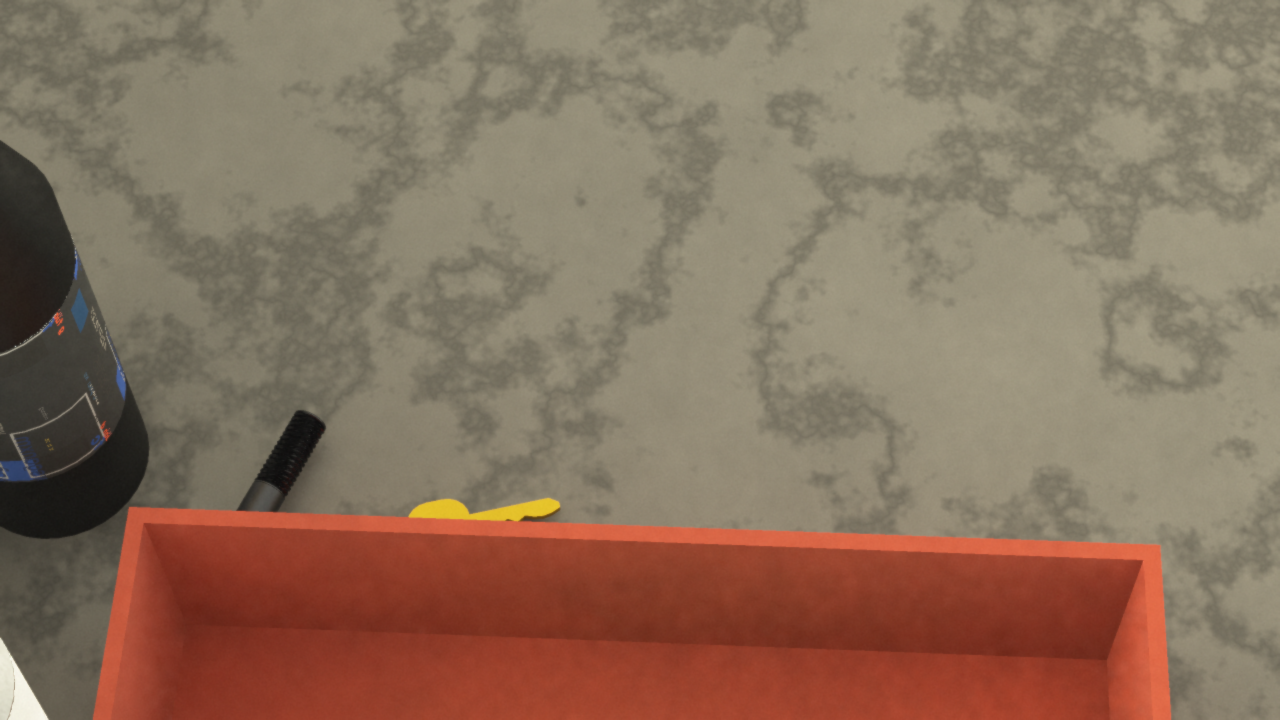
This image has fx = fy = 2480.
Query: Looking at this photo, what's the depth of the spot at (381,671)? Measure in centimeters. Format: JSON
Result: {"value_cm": 77.7}
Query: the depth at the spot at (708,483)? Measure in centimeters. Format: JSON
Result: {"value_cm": 81.2}
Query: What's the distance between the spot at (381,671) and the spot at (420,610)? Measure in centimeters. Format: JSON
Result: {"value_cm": 2.6}
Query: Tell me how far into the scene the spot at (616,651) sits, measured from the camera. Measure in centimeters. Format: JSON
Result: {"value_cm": 78.0}
